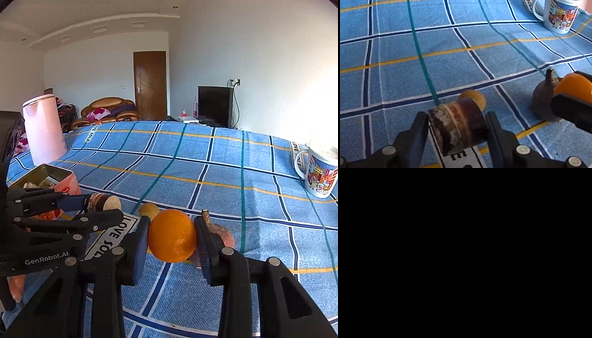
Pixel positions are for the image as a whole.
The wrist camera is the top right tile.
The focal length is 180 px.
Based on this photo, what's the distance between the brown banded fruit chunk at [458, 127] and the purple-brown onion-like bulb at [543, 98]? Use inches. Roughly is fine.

4 in

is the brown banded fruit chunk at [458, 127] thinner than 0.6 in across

no

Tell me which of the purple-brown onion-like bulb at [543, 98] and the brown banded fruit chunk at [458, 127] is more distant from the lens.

the purple-brown onion-like bulb

